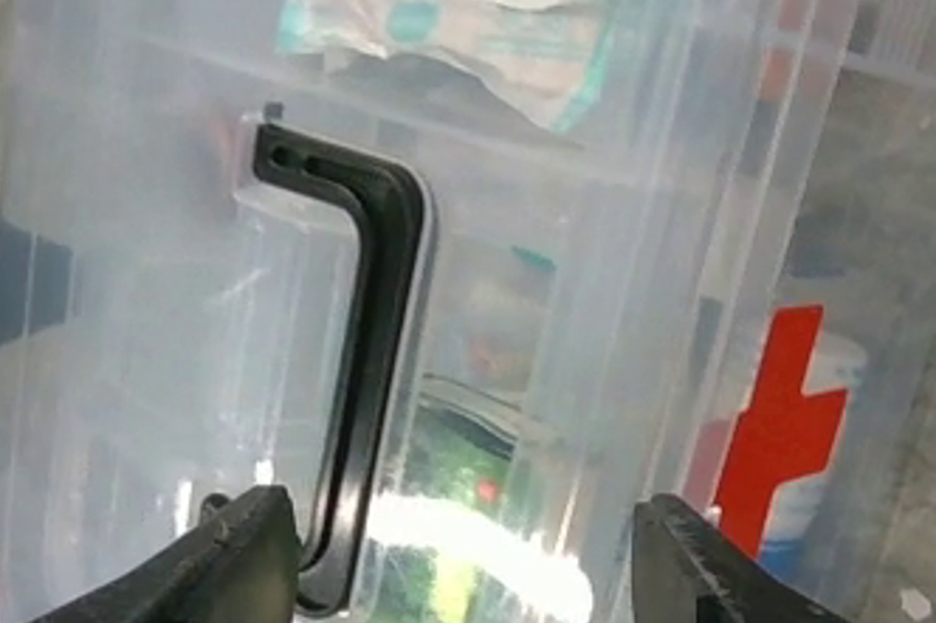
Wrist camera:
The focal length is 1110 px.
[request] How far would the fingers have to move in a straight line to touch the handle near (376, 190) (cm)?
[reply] 5.5 cm
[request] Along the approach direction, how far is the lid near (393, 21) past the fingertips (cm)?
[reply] 8.9 cm
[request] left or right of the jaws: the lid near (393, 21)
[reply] left
